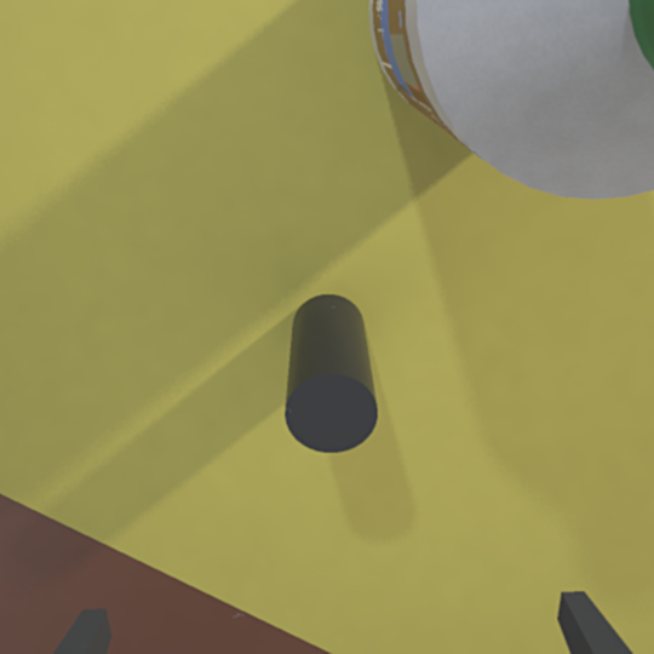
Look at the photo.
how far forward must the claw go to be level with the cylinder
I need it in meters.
Still 0.079 metres.

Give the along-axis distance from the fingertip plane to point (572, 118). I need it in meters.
It's 0.017 metres.

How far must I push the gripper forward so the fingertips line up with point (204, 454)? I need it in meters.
Roughly 0.142 metres ahead of the tips.

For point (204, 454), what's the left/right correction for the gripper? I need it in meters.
Around 0.050 metres to the left.

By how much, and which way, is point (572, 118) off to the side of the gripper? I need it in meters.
That's 0.035 metres to the right.

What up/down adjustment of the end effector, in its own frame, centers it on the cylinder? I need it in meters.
The cylinder is 0.005 metres up.

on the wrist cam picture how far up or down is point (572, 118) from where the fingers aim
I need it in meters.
It's 0.081 metres up.

